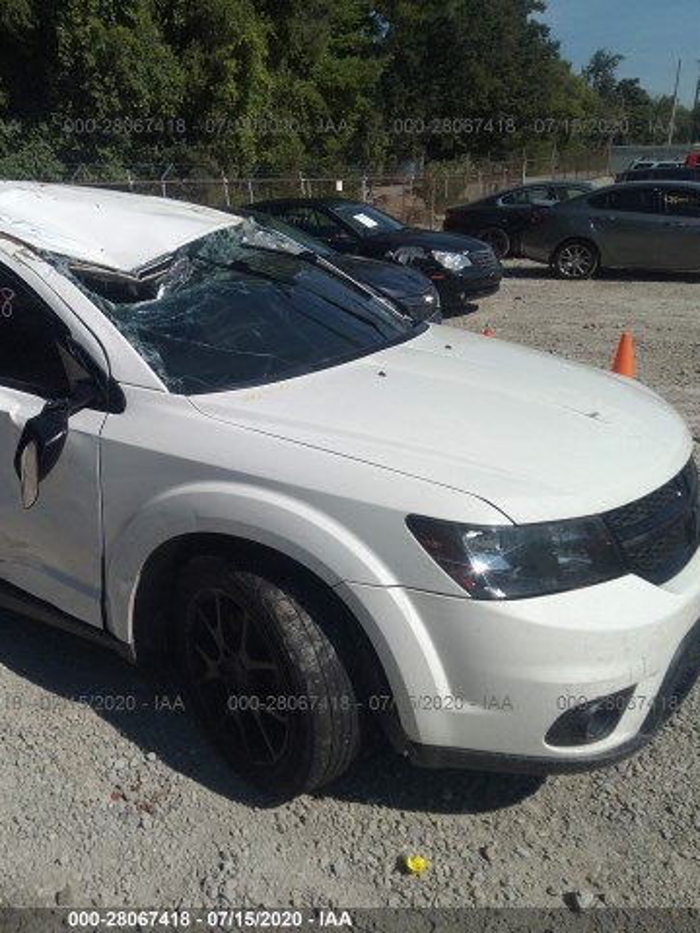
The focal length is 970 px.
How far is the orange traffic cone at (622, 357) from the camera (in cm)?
653.1
